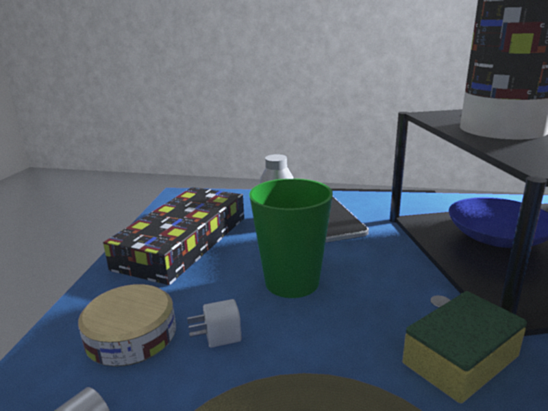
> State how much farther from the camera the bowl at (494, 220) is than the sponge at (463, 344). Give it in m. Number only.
0.261
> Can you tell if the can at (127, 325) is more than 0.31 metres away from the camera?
yes
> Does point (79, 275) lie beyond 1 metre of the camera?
yes
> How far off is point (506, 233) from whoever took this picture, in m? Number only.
0.581
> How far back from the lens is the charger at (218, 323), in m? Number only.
0.400
